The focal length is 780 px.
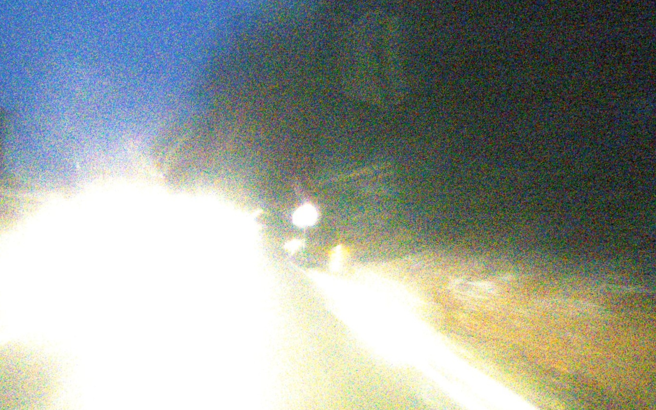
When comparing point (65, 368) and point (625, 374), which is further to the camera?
point (65, 368)

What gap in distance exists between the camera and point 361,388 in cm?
807

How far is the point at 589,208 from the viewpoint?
1537 centimetres

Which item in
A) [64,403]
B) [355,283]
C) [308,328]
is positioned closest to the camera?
[64,403]

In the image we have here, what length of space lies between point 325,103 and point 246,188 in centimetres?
1786

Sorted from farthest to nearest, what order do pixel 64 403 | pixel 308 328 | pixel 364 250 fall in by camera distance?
pixel 364 250
pixel 308 328
pixel 64 403

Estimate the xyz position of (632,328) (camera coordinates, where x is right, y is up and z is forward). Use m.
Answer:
(3.20, -1.24, 8.37)

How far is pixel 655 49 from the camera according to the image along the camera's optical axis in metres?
13.4

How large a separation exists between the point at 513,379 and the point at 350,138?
45655 mm

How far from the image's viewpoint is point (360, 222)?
5357cm

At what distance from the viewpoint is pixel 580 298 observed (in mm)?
10806

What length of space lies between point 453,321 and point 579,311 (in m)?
3.49

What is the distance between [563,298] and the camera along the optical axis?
449 inches

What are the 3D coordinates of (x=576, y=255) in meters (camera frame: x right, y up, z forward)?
(4.11, -0.79, 13.15)

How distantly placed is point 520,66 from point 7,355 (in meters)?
14.9

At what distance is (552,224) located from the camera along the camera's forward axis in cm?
1741

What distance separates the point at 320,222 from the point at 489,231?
30.9 metres

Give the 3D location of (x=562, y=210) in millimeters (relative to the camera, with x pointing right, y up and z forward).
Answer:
(5360, -125, 18242)

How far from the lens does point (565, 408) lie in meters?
6.51

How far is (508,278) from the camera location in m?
14.6

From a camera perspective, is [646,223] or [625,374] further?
[646,223]

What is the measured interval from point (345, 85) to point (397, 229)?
16117 millimetres

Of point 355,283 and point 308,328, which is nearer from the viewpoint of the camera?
point 308,328
